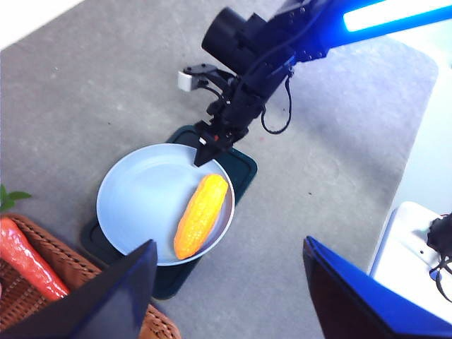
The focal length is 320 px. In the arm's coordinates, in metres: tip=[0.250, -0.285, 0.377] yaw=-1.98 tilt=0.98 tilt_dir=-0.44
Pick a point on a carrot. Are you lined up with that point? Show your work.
Carrot: pixel (28, 262)
Spot straight below the gripper: below the image
Error right in the image ≈ -0.233 m
Error up in the image ≈ 0.087 m
Image right, in the arm's axes = (cos(yaw), sin(yaw)) = (cos(-1.98), sin(-1.98)) = (-0.398, -0.917)
Image up, in the arm's axes = (-sin(yaw), cos(yaw)) = (0.917, -0.398)
Move = error right × image right + error up × image up = -0.233 × (-0.398, -0.917) + 0.087 × (0.917, -0.398) = (0.173, 0.179) m
Goal = tip + move = (0.250, -0.285) + (0.173, 0.179) = (0.423, -0.106) m
Distance to move = √(0.173² + 0.179²) = 0.249 m
Lined up (within 0.02 m)? 0.249 ≥ 0.02, so no
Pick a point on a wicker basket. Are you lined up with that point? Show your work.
Wicker basket: pixel (28, 297)
Spot straight below the gripper: below the image
Error right in the image ≈ -0.245 m
Error up in the image ≈ 0.058 m
Image right, in the arm's axes = (cos(yaw), sin(yaw)) = (cos(-1.98), sin(-1.98)) = (-0.398, -0.917)
Image up, in the arm's axes = (-sin(yaw), cos(yaw)) = (0.917, -0.398)
Move = error right × image right + error up × image up = -0.245 × (-0.398, -0.917) + 0.058 × (0.917, -0.398) = (0.151, 0.202) m
Goal = tip + move = (0.250, -0.285) + (0.151, 0.202) = (0.401, -0.083) m
Distance to move = √(0.151² + 0.202²) = 0.252 m
Lined up (within 0.02 m)? 0.252 ≥ 0.02, so no
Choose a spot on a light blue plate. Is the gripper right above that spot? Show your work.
Light blue plate: pixel (142, 198)
Spot straight below the gripper: below the image
Error right in the image ≈ -0.127 m
Error up in the image ≈ 0.212 m
Image right, in the arm's axes = (cos(yaw), sin(yaw)) = (cos(-1.98), sin(-1.98)) = (-0.398, -0.917)
Image up, in the arm's axes = (-sin(yaw), cos(yaw)) = (0.917, -0.398)
Move = error right × image right + error up × image up = -0.127 × (-0.398, -0.917) + 0.212 × (0.917, -0.398) = (0.245, 0.032) m
Goal = tip + move = (0.250, -0.285) + (0.245, 0.032) = (0.495, -0.253) m
Distance to move = √(0.245² + 0.032²) = 0.247 m
Lined up (within 0.02 m)? 0.247 ≥ 0.02, so no
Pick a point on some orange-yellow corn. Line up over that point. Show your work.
Orange-yellow corn: pixel (203, 215)
Spot straight below the gripper: below the image
Error right in the image ≈ -0.027 m
Error up in the image ≈ 0.168 m
Image right, in the arm's axes = (cos(yaw), sin(yaw)) = (cos(-1.98), sin(-1.98)) = (-0.398, -0.917)
Image up, in the arm's axes = (-sin(yaw), cos(yaw)) = (0.917, -0.398)
Move = error right × image right + error up × image up = -0.027 × (-0.398, -0.917) + 0.168 × (0.917, -0.398) = (0.165, -0.042) m
Goal = tip + move = (0.250, -0.285) + (0.165, -0.042) = (0.415, -0.327) m
Distance to move = √(0.165² + (-0.042)²) = 0.170 m
Already lined up (within 0.02 m)? 0.170 ≥ 0.02, so no
